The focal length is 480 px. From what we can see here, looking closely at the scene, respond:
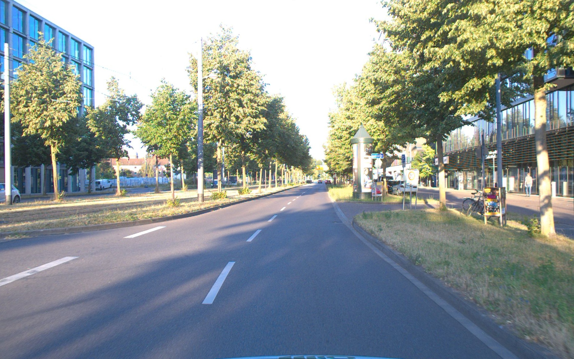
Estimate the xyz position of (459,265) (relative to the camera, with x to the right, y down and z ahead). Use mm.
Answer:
(2589, 1296, 7423)

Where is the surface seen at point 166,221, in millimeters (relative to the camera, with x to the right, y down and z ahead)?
(-4402, 1514, 17010)

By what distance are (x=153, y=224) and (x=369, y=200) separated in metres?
18.4

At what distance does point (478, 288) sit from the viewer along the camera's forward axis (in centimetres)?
583

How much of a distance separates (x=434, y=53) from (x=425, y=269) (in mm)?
4365

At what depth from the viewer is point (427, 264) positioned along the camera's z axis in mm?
7707

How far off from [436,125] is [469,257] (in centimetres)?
1216

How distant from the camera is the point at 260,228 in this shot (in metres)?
15.0

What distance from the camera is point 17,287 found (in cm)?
669

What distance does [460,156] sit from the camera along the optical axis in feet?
211

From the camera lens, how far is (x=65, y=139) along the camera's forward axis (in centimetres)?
3243

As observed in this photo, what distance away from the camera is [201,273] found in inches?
307

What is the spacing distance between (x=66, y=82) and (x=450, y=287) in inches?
1275

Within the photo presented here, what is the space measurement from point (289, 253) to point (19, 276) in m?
4.85

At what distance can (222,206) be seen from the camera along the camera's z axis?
25.2m

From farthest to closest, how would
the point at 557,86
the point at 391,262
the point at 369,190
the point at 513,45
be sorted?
the point at 369,190 → the point at 557,86 → the point at 513,45 → the point at 391,262

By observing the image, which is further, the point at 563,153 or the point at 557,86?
the point at 563,153

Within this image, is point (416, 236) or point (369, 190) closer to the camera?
point (416, 236)

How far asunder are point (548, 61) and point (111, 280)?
8941mm

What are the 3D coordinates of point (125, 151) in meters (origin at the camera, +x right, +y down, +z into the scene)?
(-14.88, -2.16, 43.26)

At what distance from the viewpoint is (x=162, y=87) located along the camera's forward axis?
22.8 meters

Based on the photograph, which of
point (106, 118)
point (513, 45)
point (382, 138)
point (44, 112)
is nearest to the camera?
point (513, 45)

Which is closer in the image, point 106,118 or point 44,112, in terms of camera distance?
point 44,112
